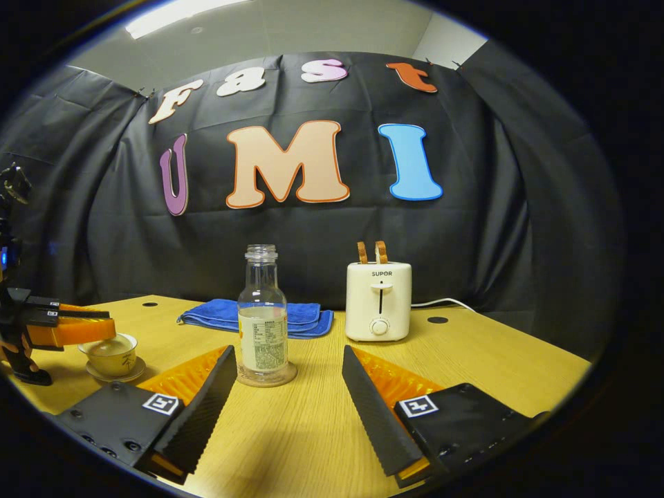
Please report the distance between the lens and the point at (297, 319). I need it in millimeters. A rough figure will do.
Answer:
Roughly 445 mm.
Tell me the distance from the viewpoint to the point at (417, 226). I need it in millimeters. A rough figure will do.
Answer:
Roughly 590 mm.
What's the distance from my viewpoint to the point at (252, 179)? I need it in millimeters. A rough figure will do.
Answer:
Roughly 593 mm.
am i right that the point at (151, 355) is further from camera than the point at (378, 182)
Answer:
No.
